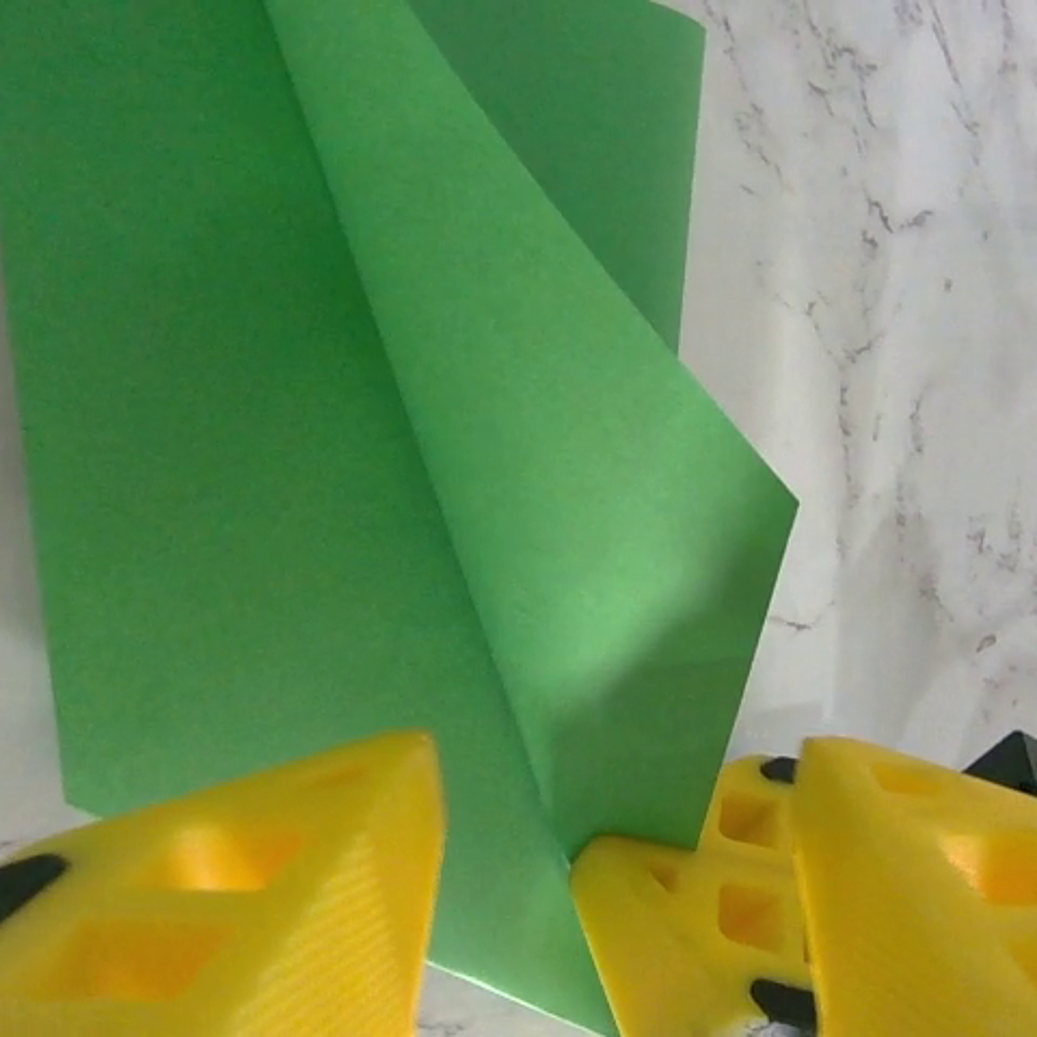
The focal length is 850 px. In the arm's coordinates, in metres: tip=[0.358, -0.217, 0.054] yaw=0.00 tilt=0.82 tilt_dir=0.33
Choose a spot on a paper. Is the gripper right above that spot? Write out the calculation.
Paper: at (376, 469)
Spot straight below the gripper: (419, 661)
Error right in the image ≈ -0.004 m
Error up in the image ≈ 0.029 m
Image right, in the arm's axes = (cos(yaw), sin(yaw)) = (cos(0.00), sin(0.00)) = (1.000, 0.000)
Image up, in the arm's axes = (-sin(yaw), cos(yaw)) = (0.000, 1.000)
Move = error right * image right + error up * image up = -0.004 * (1.000, 0.000) + 0.029 * (0.000, 1.000) = (-0.004, 0.029) m
Goal = tip + move = (0.358, -0.217) + (-0.004, 0.029) = (0.354, -0.188) m
Length of the move = sqrt((-0.004)^2 + 0.029^2) = 0.029 m
Lined up (within 0.02 m)? 0.029 >= 0.02, so no
